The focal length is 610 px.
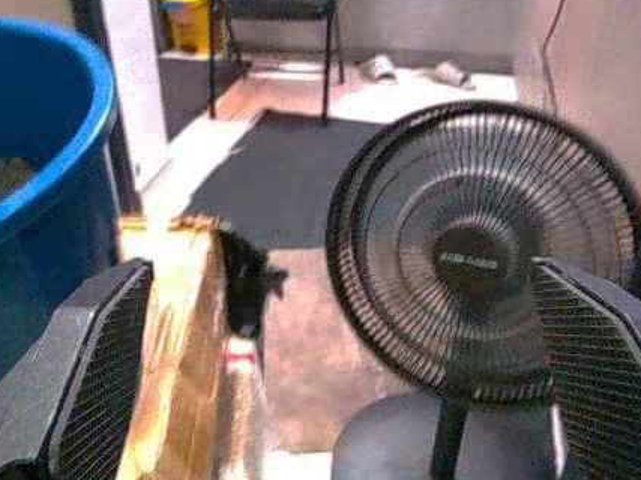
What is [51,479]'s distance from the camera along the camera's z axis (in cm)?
6.6

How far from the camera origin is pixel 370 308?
62.2cm

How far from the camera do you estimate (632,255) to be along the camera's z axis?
0.524m

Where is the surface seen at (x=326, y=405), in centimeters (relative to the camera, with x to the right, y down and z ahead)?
(0.8, 25.4, 96.1)

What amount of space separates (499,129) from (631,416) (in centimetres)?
52.0

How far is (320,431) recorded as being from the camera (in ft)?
3.022

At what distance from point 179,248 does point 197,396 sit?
5.84 inches

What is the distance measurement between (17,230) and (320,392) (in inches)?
29.60

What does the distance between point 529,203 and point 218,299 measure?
33.9 cm

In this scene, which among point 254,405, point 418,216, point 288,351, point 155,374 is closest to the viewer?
point 155,374

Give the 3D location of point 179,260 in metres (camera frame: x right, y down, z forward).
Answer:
(-0.141, 0.020, 0.603)

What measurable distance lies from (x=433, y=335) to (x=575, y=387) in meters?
0.522

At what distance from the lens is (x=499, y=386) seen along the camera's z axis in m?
0.599

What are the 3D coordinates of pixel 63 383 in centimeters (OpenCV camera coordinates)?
(-3.1, 1.7, 7.1)

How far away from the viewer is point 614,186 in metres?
0.526

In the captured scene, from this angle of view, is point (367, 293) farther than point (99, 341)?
Yes

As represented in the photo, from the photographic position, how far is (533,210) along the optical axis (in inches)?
22.35

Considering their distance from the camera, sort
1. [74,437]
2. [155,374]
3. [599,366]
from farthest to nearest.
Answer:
1. [155,374]
2. [599,366]
3. [74,437]

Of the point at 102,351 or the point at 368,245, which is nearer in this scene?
the point at 102,351

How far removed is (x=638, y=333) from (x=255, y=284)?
64.8 cm

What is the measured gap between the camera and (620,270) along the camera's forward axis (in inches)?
20.80

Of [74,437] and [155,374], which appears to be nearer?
[74,437]

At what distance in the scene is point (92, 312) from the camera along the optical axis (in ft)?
0.272
